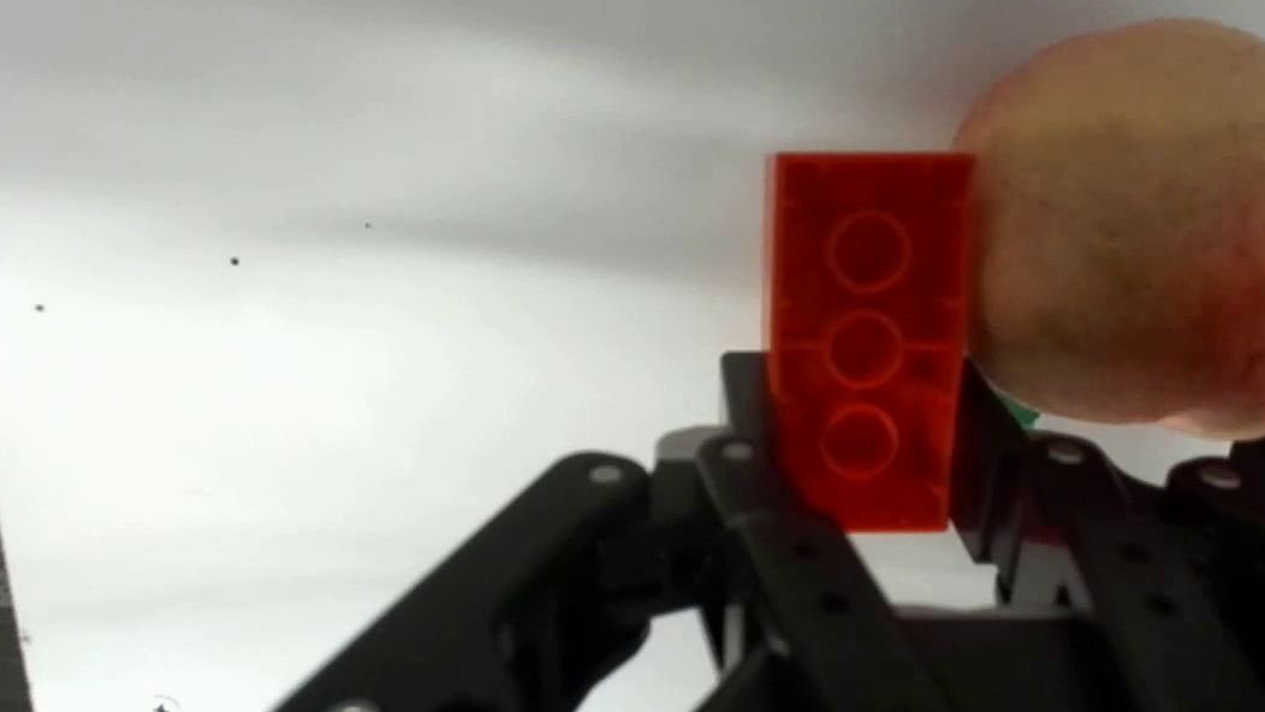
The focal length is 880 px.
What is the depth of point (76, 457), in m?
0.21
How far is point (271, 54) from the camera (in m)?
0.18
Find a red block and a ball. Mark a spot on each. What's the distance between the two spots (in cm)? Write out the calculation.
Red block: pixel (862, 302), depth: about 14.3 cm
Ball: pixel (1177, 230), depth: about 13.1 cm
Offset in the image plane: about 4.5 cm
Depth offset = 14.3 - 13.1 = 1.2 cm
Total distance = sqrt(offset in the image plane^2 + depth offset^2) = sqrt(4.5^2 + 1.2^2) = 4.7 cm
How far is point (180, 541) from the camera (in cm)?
21.6
